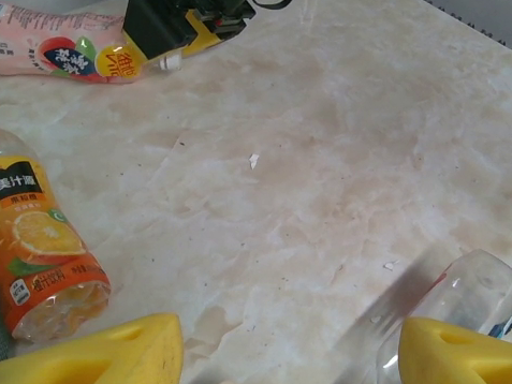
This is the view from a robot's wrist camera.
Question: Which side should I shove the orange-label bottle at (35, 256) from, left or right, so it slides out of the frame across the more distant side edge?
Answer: left

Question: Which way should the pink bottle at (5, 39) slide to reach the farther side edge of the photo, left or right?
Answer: right

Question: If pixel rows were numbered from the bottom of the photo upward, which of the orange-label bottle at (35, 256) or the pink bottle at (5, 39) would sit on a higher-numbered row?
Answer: the pink bottle

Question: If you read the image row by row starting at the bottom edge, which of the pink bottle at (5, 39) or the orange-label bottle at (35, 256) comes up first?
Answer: the orange-label bottle

